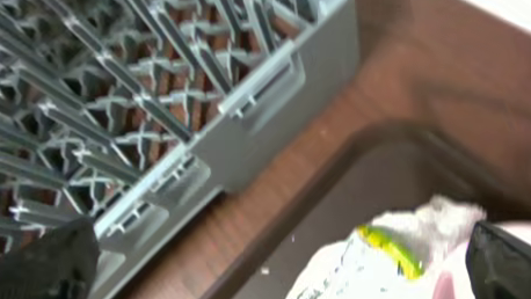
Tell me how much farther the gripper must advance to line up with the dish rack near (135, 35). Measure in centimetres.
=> 31.2 centimetres
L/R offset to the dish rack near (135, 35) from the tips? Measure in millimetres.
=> Left 148 millimetres
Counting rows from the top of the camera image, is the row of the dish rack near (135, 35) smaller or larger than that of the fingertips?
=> Smaller
